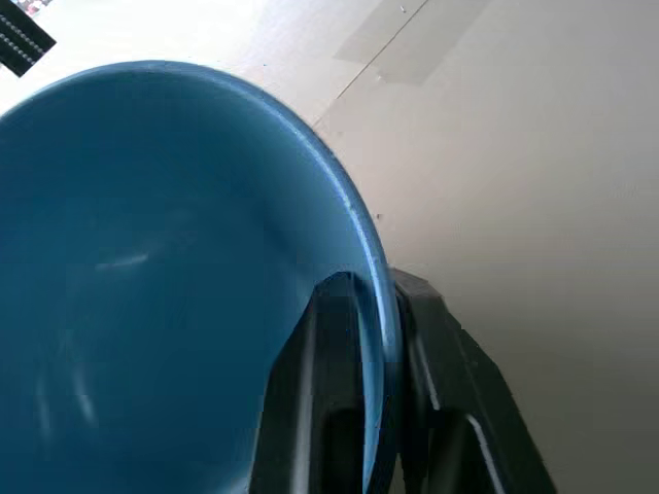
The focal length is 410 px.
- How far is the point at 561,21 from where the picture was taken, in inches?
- 6in
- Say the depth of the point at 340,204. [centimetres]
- 8cm
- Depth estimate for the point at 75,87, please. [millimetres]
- 95mm
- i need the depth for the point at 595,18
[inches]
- 6in
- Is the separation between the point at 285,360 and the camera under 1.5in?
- nope
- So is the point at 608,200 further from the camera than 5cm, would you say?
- yep
